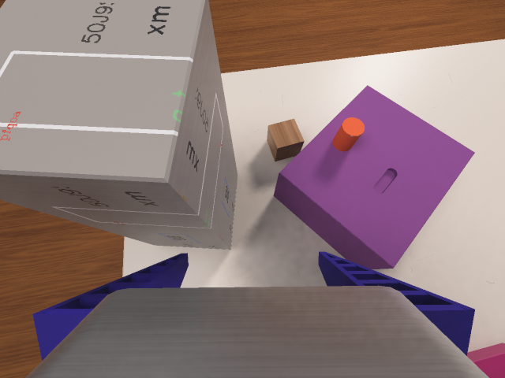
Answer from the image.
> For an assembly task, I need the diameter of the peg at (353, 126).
1.5 cm
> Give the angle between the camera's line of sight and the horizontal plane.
69 deg
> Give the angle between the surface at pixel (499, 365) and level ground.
0 deg
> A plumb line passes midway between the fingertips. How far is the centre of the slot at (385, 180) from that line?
11.1 cm
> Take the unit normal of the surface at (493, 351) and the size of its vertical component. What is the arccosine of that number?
88 deg
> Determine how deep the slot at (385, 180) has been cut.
0.3 cm
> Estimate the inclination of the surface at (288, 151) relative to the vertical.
0 deg
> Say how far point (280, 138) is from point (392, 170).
9.4 cm
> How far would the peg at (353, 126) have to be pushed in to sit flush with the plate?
2.1 cm
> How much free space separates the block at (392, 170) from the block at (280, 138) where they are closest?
1.0 cm
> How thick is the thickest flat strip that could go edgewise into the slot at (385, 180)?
0.8 cm
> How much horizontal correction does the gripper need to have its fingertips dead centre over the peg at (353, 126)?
11.2 cm
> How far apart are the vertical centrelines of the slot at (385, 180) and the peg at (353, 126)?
4.1 cm
